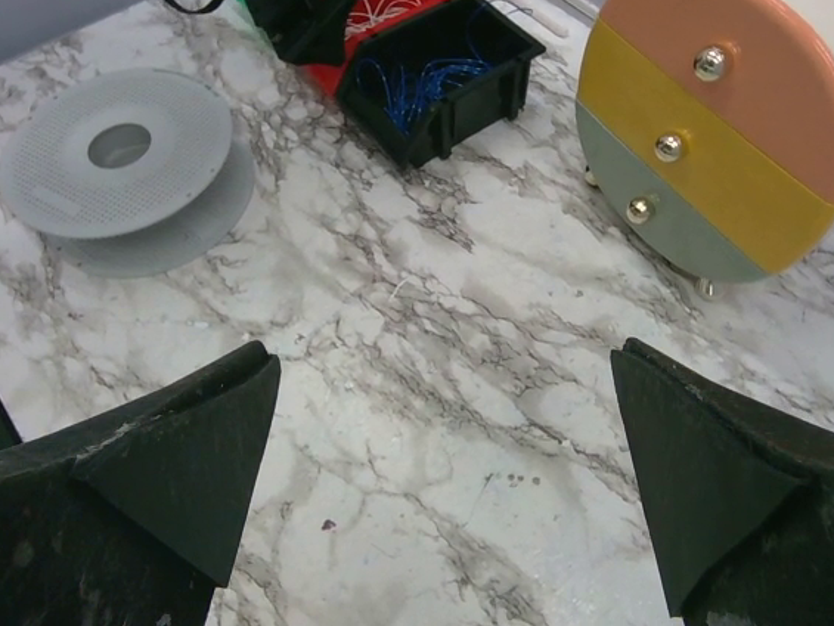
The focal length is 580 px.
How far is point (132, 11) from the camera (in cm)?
70.7
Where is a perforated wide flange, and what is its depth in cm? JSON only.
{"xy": [130, 143], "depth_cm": 52.8}
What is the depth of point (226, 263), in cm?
52.6
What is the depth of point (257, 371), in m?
0.136
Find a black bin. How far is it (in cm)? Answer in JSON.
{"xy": [442, 33], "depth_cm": 61.6}
